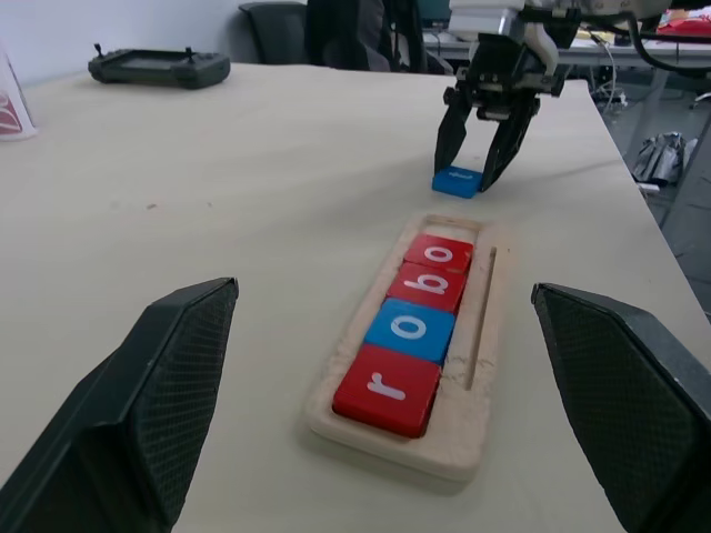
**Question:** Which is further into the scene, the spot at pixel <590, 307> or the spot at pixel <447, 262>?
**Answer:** The spot at pixel <447, 262>.

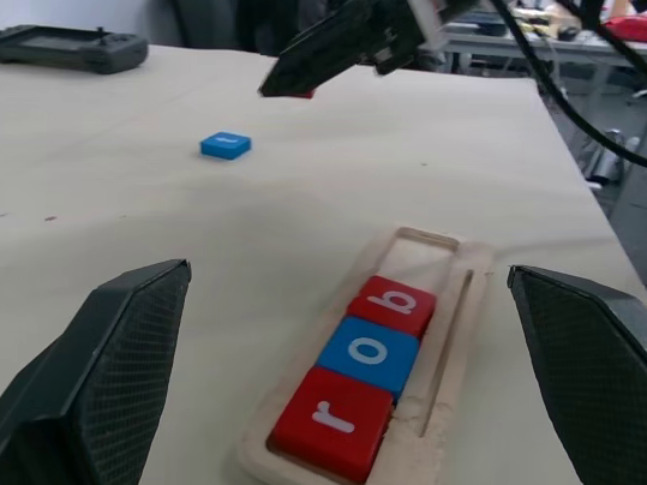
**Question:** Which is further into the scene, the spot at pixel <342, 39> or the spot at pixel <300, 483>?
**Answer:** The spot at pixel <342, 39>.

